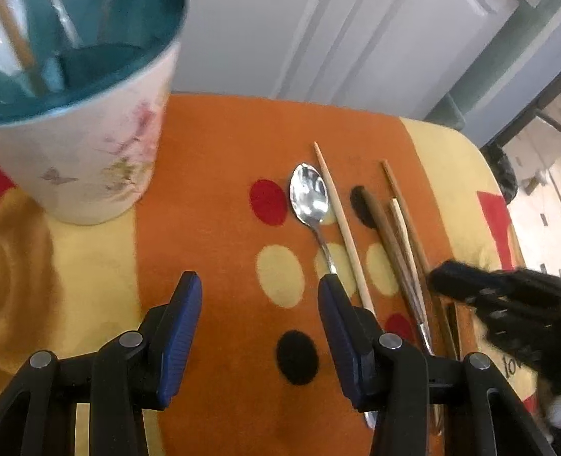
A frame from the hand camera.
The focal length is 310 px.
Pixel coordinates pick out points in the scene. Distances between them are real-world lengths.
Operator: Judging from the image, how far is pixel x=93, y=200 from pixel x=507, y=309? Roughly is fine. Tell me briefly.
Robot: About 24 centimeters.
Operator: What's the range from the camera to pixel x=507, y=309? Roughly is fine. Answer in a sentence.
Robot: That's 15 centimeters.
Operator: Please report the distance between the lens and pixel x=218, y=74. Roughly is fine. Tell me briefly.
Robot: Depth: 66 centimeters.
Operator: distance camera pixel x=310, y=368
Roughly is fine. Answer in a sentence.
Robot: The depth is 18 centimeters.
Operator: At what distance from the camera does pixel x=400, y=38 appear? Roughly is fine. Tell me briefly.
Robot: Looks like 62 centimeters.
